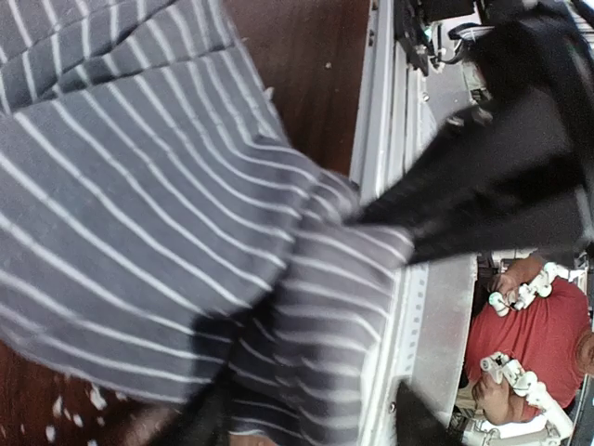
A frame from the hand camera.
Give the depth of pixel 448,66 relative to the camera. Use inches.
That's 16.6in.
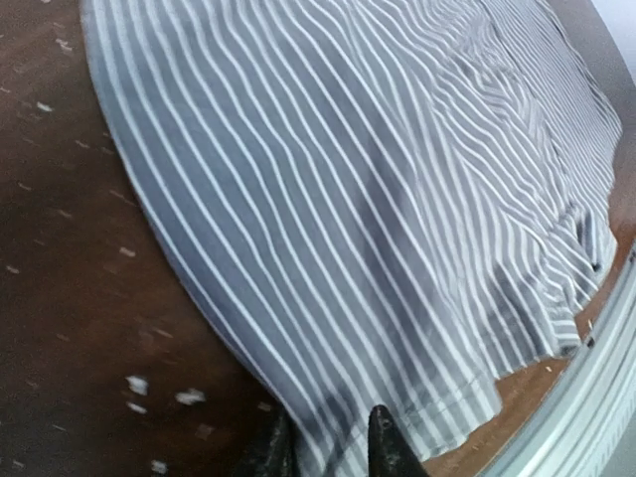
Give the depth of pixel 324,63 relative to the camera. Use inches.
That's 4.3in.
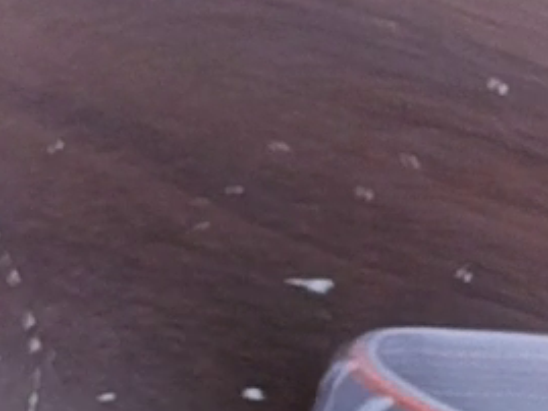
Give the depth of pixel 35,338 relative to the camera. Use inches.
That's 4.0in.
